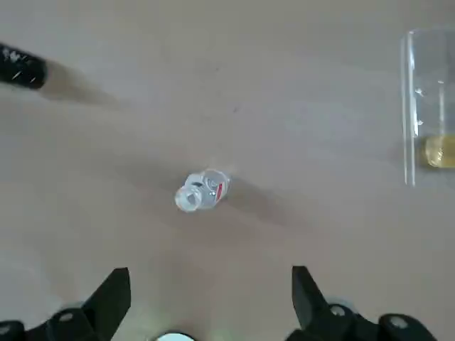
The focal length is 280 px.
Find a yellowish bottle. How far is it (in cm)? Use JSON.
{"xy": [438, 147], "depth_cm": 48.2}
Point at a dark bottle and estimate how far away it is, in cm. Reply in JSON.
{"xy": [24, 70], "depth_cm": 62.8}
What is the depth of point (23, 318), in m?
0.768
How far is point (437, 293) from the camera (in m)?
0.548
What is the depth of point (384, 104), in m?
0.539
